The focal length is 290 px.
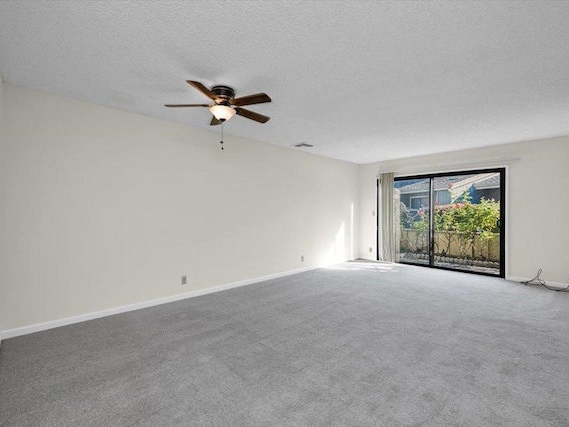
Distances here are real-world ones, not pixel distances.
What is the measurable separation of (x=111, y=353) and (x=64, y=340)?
65 cm

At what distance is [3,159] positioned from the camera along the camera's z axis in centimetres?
283

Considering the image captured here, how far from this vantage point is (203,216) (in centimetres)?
442

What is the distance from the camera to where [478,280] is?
5.24m

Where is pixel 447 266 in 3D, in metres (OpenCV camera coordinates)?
(3.53, 1.15, 6.31)

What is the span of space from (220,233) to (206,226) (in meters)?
0.28

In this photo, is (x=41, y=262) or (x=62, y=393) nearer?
(x=62, y=393)

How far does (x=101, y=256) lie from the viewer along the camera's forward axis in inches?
137

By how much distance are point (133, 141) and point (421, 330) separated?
409cm

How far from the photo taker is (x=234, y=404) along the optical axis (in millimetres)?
1935

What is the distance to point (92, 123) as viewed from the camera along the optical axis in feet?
11.1

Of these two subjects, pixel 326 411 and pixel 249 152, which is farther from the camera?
pixel 249 152

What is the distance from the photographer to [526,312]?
3662mm

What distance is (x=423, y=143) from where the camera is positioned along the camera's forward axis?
5.27 metres

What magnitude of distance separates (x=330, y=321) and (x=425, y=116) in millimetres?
2881

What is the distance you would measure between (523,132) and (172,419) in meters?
5.84

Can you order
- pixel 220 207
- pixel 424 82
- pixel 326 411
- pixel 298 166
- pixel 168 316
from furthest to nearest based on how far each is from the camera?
pixel 298 166
pixel 220 207
pixel 168 316
pixel 424 82
pixel 326 411

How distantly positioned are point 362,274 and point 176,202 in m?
3.77

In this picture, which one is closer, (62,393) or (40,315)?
(62,393)

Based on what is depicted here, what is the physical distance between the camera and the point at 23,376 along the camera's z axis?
2217 mm

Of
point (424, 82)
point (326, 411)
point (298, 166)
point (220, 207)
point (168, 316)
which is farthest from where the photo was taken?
point (298, 166)

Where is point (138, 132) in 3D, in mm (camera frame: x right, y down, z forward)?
(-1909, -1060, 3772)

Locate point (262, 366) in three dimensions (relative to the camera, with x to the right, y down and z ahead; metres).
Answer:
(-0.18, 1.26, 2.39)
